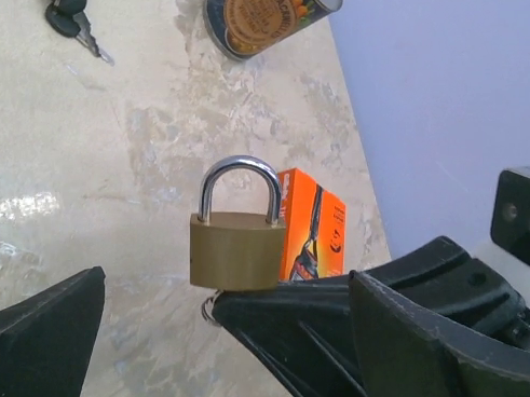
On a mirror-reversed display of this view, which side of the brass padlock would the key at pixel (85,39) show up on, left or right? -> Right
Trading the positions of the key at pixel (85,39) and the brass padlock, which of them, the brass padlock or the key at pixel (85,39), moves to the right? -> The key
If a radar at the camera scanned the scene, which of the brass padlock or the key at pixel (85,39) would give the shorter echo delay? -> The brass padlock
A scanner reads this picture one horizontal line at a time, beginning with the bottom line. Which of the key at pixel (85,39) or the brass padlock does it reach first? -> The brass padlock
